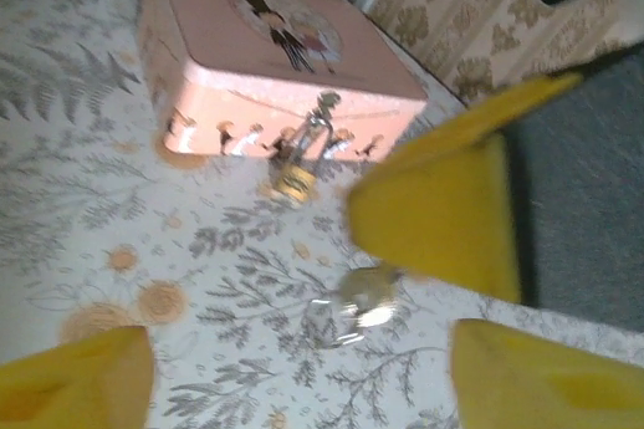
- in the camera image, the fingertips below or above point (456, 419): above
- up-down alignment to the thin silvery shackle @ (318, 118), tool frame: 70 millimeters down
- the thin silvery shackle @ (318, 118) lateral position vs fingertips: 19 millimeters to the right
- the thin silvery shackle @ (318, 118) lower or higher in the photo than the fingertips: higher
